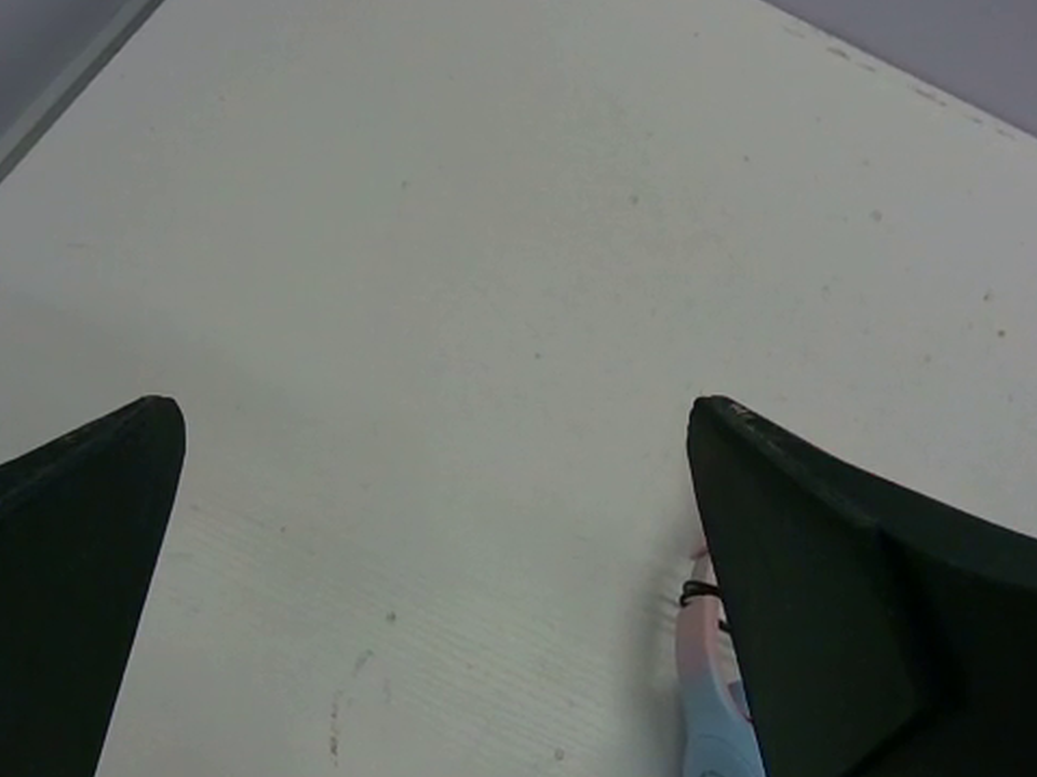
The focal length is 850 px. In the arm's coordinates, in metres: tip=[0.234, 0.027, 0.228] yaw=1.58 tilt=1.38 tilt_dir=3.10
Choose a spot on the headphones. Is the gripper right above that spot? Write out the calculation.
Headphones: pixel (722, 773)
Where the gripper would land: (319, 622)
Offset right in the picture ≈ 0.155 m
Offset up in the picture ≈ -0.059 m
Picture right, in the arm's axes = (cos(yaw), sin(yaw)) = (cos(1.58), sin(1.58)) = (-0.009, 1.000)
Picture up, in the arm's axes = (-sin(yaw), cos(yaw)) = (-1.000, -0.009)
Move = offset right * picture right + offset up * picture up = 0.155 * (-0.009, 1.000) + (-0.059) * (-1.000, -0.009) = (0.058, 0.156) m
Goal = tip + move = (0.234, 0.027) + (0.058, 0.156) = (0.292, 0.183) m
Distance to move = sqrt(0.058^2 + 0.156^2) = 0.166 m
Lined up (within 0.02 m)? 0.166 >= 0.02, so no
